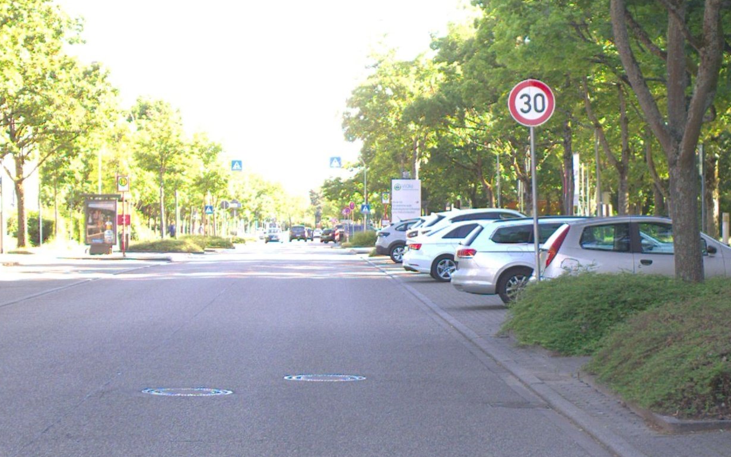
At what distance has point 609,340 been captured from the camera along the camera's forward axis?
71.1ft

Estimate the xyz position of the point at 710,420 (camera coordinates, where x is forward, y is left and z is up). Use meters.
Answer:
(14.44, -2.45, -1.36)

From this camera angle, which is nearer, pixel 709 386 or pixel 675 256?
pixel 709 386

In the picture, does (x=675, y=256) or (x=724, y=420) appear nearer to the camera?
(x=724, y=420)

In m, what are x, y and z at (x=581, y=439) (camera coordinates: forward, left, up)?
(14.40, -1.54, -1.49)

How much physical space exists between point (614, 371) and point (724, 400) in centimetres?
368

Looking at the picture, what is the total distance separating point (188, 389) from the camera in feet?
59.5

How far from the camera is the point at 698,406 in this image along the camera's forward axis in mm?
14615

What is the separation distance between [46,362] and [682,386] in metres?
8.34

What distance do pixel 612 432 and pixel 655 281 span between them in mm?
8924

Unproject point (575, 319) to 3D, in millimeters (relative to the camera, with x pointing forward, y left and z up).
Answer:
(22244, -2303, -991)

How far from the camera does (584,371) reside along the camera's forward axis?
19.6 m

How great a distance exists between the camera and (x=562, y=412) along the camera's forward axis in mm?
16600

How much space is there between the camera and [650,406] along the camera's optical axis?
1559 cm

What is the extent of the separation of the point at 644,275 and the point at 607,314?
2416 mm

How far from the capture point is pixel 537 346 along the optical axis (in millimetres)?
23625

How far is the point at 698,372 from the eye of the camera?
14.8 m

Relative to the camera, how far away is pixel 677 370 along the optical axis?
15.3 meters

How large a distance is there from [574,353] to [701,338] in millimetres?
5186

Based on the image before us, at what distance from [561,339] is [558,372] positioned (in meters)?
2.13
